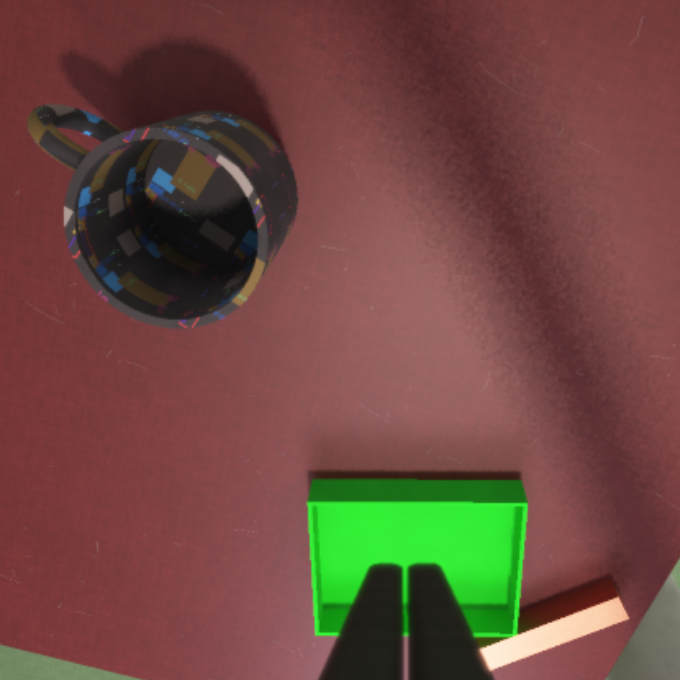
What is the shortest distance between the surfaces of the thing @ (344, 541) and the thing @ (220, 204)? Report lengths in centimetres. 13.7 cm
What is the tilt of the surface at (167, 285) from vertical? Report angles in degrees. 0°
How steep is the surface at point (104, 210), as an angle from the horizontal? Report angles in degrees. 90°
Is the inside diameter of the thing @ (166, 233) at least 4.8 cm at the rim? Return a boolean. True
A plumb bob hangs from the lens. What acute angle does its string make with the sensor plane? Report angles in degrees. 68°
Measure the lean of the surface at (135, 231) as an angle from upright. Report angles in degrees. 0°
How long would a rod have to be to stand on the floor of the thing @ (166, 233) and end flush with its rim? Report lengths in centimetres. 8.5 cm
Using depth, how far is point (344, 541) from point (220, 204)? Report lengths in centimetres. 22.2 cm
